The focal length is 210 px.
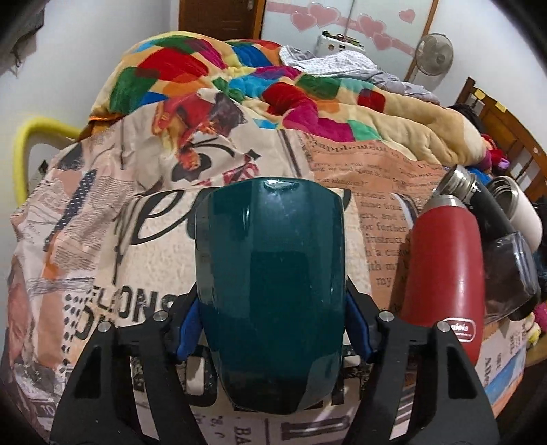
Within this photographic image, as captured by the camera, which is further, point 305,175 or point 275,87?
point 275,87

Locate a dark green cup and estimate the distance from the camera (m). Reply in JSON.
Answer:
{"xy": [270, 284], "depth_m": 0.067}

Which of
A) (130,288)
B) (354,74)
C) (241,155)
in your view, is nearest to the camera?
(130,288)

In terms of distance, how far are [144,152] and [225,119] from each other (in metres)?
0.151

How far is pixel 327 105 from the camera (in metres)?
0.453

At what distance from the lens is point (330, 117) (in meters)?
0.423

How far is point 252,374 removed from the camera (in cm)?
6.6

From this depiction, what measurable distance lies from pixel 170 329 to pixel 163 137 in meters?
0.302

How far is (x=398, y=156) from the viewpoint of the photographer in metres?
0.344

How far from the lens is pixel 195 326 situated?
8.1cm

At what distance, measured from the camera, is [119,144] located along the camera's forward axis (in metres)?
0.308

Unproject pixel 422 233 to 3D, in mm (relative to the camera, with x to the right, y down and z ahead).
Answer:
(100, 8, 116)

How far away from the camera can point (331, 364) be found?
0.071 metres

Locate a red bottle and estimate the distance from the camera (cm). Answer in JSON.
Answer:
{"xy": [444, 270], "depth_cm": 8.6}

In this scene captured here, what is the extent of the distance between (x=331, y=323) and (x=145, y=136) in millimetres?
371

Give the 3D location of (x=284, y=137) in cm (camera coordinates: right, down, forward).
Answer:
(1.7, -13.6, 32.7)

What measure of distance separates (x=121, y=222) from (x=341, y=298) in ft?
0.753

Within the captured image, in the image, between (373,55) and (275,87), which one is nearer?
(275,87)

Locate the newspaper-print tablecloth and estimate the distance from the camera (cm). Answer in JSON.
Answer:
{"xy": [102, 260], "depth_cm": 19.4}

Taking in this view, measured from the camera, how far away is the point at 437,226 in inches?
4.18
